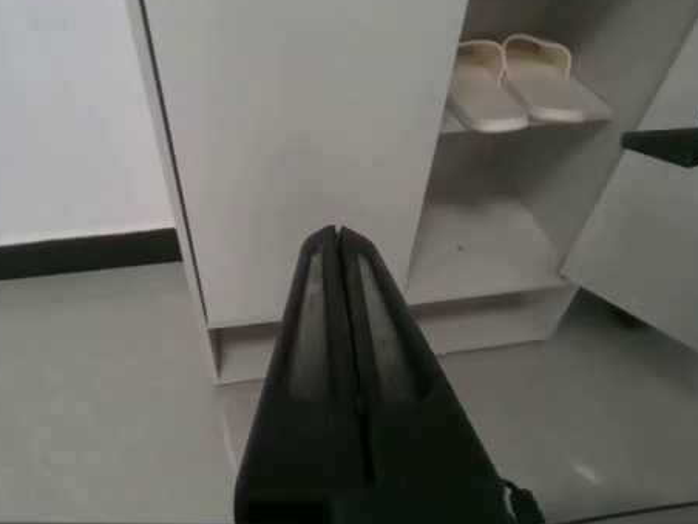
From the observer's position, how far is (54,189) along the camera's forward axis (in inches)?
24.54

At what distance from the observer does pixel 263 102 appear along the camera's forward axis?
1.210ft

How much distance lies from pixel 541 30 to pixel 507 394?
0.45 metres

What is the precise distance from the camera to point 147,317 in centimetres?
67.3

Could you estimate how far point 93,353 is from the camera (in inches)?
24.92

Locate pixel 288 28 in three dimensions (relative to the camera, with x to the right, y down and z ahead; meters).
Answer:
(-0.042, -0.156, 0.337)

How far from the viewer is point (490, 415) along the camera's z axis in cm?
64.1

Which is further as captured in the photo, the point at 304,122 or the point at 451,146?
the point at 451,146

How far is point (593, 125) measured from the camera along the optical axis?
0.56m

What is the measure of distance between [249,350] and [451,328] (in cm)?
27.7

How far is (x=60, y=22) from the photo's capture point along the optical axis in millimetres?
503

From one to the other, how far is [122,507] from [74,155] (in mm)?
420

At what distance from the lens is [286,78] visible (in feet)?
1.18

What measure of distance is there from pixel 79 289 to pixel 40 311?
0.191ft

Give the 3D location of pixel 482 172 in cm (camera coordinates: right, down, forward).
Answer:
(18.4, -12.6, 73.4)

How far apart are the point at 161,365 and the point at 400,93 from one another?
45.2 cm

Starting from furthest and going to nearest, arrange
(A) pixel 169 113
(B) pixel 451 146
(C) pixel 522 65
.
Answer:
(B) pixel 451 146, (C) pixel 522 65, (A) pixel 169 113

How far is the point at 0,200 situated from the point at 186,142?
411mm

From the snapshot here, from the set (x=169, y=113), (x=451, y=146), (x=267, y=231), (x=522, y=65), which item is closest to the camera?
(x=169, y=113)

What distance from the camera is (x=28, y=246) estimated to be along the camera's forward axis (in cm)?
66.0

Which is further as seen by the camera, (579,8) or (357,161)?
(579,8)

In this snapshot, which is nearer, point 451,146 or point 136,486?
point 136,486

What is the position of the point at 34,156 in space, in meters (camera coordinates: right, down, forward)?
(-0.391, -0.131, 0.590)
